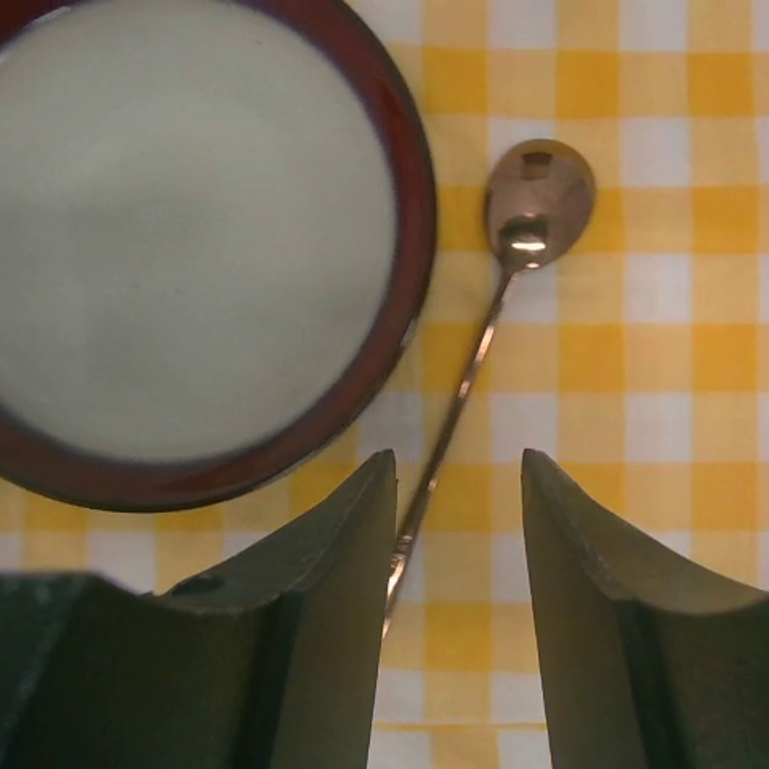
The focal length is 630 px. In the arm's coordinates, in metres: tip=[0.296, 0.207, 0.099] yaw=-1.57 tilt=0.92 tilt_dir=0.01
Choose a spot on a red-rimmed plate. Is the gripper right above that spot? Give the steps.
Red-rimmed plate: at (193, 191)
Spot straight below the gripper: (462, 449)
Offset right in the picture ≈ -0.096 m
Offset up in the picture ≈ 0.093 m
Picture right, in the arm's axes = (cos(yaw), sin(yaw)) = (cos(-1.57), sin(-1.57)) = (0.001, -1.000)
Picture up, in the arm's axes = (-sin(yaw), cos(yaw)) = (1.000, 0.001)
Move = offset right × picture right + offset up × picture up = -0.096 × (0.001, -1.000) + 0.093 × (1.000, 0.001) = (0.093, 0.096) m
New position = tip + move = (0.296, 0.207) + (0.093, 0.096) = (0.389, 0.303) m
Length of the move = √(0.093² + 0.096²) = 0.134 m
Lined up (within 0.02 m)? 0.134 ≥ 0.02, so no
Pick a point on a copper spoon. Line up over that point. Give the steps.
Copper spoon: at (542, 188)
Spot straight below the gripper: (462, 449)
Offset right in the picture ≈ 0.030 m
Offset up in the picture ≈ 0.095 m
Picture right, in the arm's axes = (cos(yaw), sin(yaw)) = (cos(-1.57), sin(-1.57)) = (0.001, -1.000)
Picture up, in the arm's axes = (-sin(yaw), cos(yaw)) = (1.000, 0.001)
Move = offset right × picture right + offset up × picture up = 0.030 × (0.001, -1.000) + 0.095 × (1.000, 0.001) = (0.095, -0.030) m
New position = tip + move = (0.296, 0.207) + (0.095, -0.030) = (0.391, 0.177) m
Length of the move = √(0.095² + (-0.030)²) = 0.100 m
Already lined up (within 0.02 m)? 0.100 ≥ 0.02, so no
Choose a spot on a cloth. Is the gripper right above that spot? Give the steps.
Cloth: at (648, 361)
Spot straight below the gripper: (462, 449)
Offset right in the picture ≈ 0.069 m
Offset up in the picture ≈ 0.032 m
Picture right, in the arm's axes = (cos(yaw), sin(yaw)) = (cos(-1.57), sin(-1.57)) = (0.001, -1.000)
Picture up, in the arm's axes = (-sin(yaw), cos(yaw)) = (1.000, 0.001)
Move = offset right × picture right + offset up × picture up = 0.069 × (0.001, -1.000) + 0.032 × (1.000, 0.001) = (0.032, -0.069) m
New position = tip + move = (0.296, 0.207) + (0.032, -0.069) = (0.328, 0.138) m
Length of the move = √(0.032² + (-0.069)²) = 0.076 m
Lined up (within 0.02 m)? 0.076 ≥ 0.02, so no
